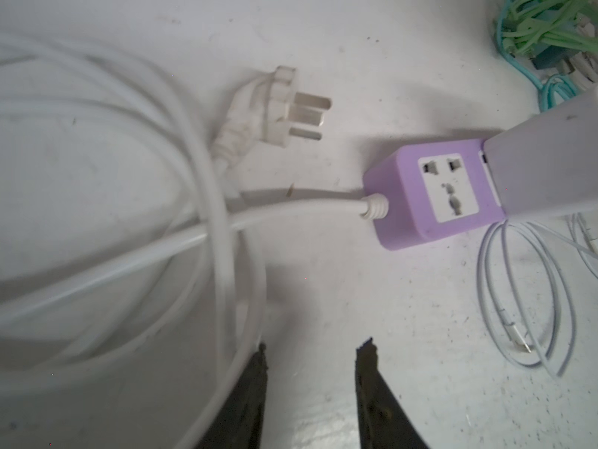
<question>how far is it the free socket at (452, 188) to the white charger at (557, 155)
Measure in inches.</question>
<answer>1.9 inches</answer>
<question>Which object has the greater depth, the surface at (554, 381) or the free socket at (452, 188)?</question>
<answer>the surface at (554, 381)</answer>
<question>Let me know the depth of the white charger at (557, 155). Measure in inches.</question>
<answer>4.6 inches</answer>
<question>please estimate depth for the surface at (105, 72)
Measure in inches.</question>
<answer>4.6 inches</answer>
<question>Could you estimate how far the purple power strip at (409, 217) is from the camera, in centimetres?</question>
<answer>12.4 centimetres</answer>
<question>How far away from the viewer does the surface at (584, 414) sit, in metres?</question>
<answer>0.172 metres</answer>
